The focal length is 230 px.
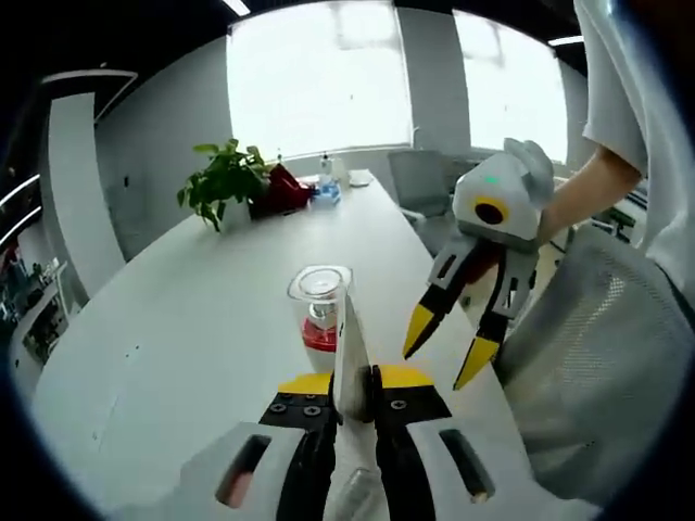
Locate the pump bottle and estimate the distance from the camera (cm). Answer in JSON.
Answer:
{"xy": [317, 315], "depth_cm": 13.7}

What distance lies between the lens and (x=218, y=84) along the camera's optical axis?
154.5 centimetres

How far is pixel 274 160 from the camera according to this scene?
2.07 meters

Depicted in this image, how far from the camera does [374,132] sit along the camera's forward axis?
2.00m

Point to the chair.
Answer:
(608, 369)

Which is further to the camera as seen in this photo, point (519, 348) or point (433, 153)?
point (433, 153)

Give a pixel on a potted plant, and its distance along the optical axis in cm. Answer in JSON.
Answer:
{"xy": [223, 179], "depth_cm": 65.7}

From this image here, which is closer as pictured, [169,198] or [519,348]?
[519,348]

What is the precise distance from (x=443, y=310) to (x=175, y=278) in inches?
25.75

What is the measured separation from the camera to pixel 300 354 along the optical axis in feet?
0.94

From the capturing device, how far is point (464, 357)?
0.821 ft

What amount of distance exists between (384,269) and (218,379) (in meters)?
0.35

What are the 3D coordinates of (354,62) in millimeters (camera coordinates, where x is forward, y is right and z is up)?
(1608, 23, 1910)

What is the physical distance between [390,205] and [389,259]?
386mm

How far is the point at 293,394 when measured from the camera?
7.9 cm

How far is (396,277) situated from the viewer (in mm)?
423

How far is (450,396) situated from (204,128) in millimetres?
2743

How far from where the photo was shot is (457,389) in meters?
0.14

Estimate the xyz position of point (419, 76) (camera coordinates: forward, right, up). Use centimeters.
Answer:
(164.6, 66.1, 180.0)
